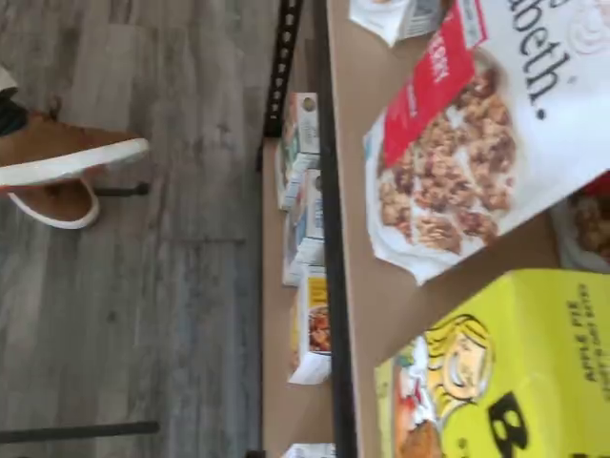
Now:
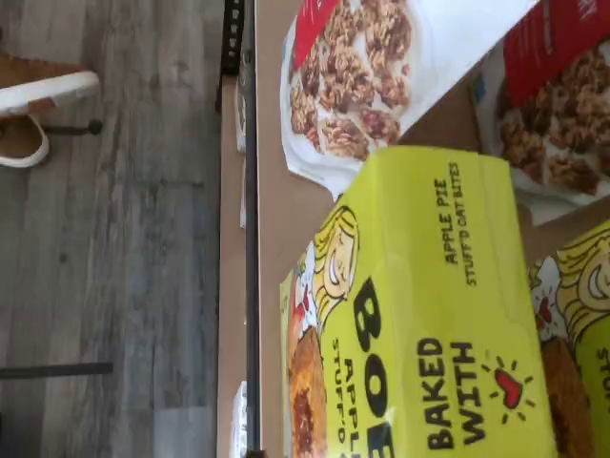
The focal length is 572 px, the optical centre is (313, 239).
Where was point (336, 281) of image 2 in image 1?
[461, 384]
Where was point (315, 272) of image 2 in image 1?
[428, 368]
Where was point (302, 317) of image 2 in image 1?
[413, 409]
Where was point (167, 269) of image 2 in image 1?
[211, 327]
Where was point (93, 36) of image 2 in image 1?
[140, 103]
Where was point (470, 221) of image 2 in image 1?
[602, 340]
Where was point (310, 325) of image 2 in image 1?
[425, 420]
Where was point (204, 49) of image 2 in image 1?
[244, 112]
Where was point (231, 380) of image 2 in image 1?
[276, 440]
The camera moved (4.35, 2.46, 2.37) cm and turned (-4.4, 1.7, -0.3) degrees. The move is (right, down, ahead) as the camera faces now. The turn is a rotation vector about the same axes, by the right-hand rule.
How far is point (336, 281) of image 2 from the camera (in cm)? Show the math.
Match in image 1: (461, 384)
Lens distortion: small
With the camera's turn undone = (461, 384) rotated by (4.4, -1.7, 0.3) degrees = (440, 338)
Disparity in x = 440 - 336 = 104 px
Pixels from centre = 440 - 313 = 127 px
Depth = (focal length · move right - pixels from centre · move ahead) / disparity = (572 · 4.35 - 127 · 2.37) / 104 = (2488.2 - 300.99) / 104 = 2187.21 / 104 = 21.0 cm
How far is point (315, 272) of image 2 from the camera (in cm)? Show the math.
Match in image 1: (428, 368)
Lens distortion: small
With the camera's turn undone = (428, 368) rotated by (4.4, -1.7, 0.3) degrees = (408, 323)
Disparity in x = 408 - 315 = 93 px
Pixels from centre = 408 - 313 = 95 px
Depth = (focal length · move right - pixels from centre · move ahead) / disparity = (572 · 4.35 - 95 · 2.37) / 93 = (2488.2 - 225.15) / 93 = 2263.05 / 93 = 24.3 cm
